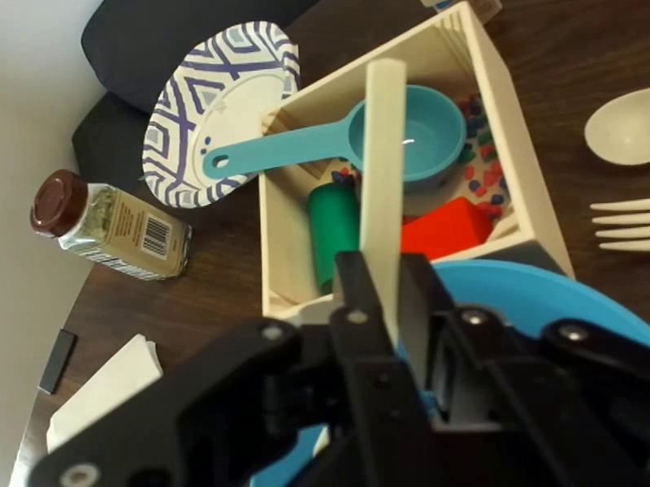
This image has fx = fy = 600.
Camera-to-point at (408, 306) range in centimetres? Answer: around 15.9 cm
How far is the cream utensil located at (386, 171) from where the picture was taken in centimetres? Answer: around 16.6 cm
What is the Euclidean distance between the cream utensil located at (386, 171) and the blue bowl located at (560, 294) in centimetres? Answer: around 9.4 cm
